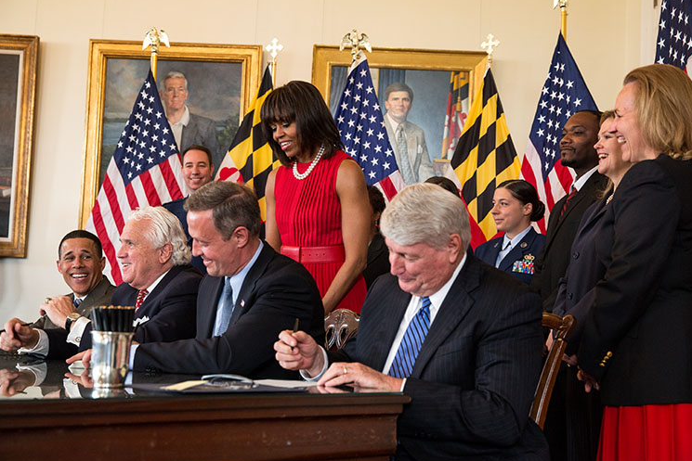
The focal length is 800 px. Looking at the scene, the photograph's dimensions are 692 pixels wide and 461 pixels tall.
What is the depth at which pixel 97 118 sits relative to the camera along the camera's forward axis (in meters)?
7.21

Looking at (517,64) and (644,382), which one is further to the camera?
(517,64)

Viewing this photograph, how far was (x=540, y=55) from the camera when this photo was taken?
7.13 meters

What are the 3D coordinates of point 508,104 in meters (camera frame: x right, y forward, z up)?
(1.45, 7.12, 1.13)

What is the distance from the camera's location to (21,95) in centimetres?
720

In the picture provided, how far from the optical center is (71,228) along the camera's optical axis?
23.6 feet

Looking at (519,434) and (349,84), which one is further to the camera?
(349,84)

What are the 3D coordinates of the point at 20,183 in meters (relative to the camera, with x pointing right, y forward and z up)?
(-2.88, 7.12, 0.42)

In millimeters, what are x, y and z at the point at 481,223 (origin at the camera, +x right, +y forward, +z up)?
(1070, 6308, 59)

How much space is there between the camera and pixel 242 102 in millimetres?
7177

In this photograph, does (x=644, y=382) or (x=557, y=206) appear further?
(x=557, y=206)

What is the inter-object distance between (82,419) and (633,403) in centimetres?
186

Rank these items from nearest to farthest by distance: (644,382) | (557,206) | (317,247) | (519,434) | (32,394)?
(32,394)
(519,434)
(644,382)
(317,247)
(557,206)

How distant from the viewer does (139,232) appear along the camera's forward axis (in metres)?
3.32

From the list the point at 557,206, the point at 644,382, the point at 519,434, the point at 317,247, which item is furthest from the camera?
the point at 557,206

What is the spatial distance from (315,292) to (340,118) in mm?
4119

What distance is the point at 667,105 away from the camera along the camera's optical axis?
282 centimetres

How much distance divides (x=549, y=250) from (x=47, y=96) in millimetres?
5046

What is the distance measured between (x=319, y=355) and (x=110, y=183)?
4.95 meters

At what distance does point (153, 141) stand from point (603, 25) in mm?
4082

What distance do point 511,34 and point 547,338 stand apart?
503cm

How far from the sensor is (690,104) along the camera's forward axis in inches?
111

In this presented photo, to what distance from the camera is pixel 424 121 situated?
708 centimetres
